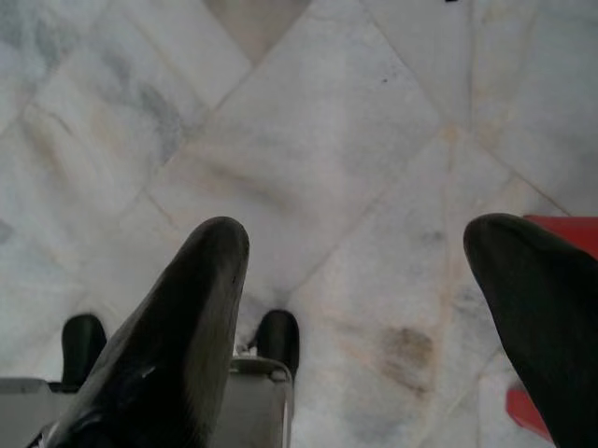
point <419, 191> camera depth: 65.7 cm.
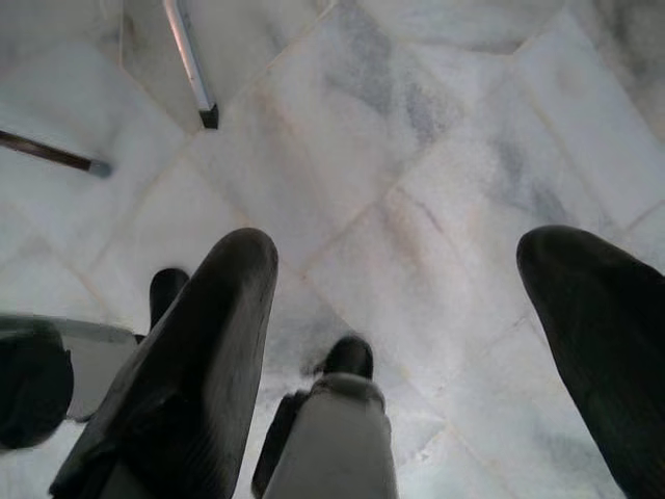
point <458, 167> camera depth: 64.4 cm.
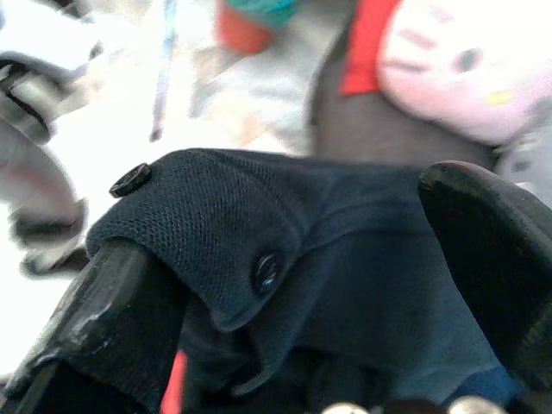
point <296, 216> camera depth: 8.9 cm.
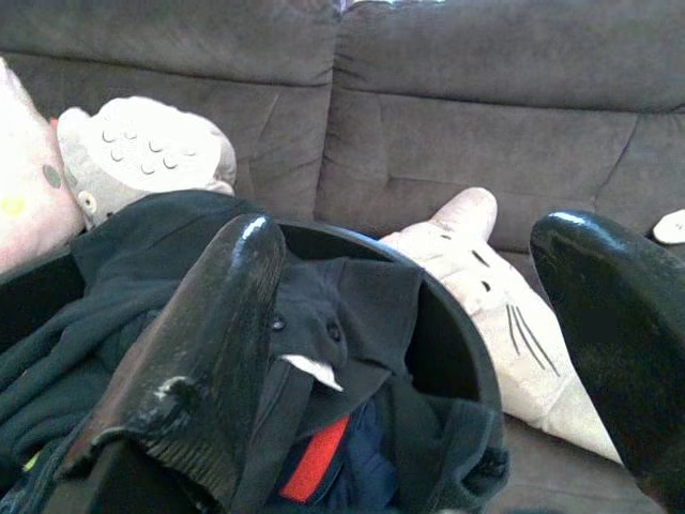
point <658, 171> camera depth: 88.2 cm.
